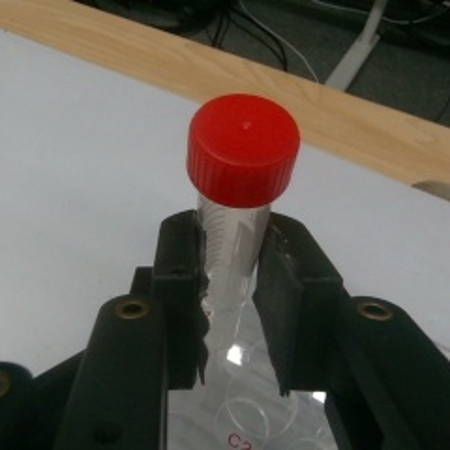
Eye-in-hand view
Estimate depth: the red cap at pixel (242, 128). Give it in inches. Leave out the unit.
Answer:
2.4
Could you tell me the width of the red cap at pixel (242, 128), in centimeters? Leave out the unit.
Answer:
1.6
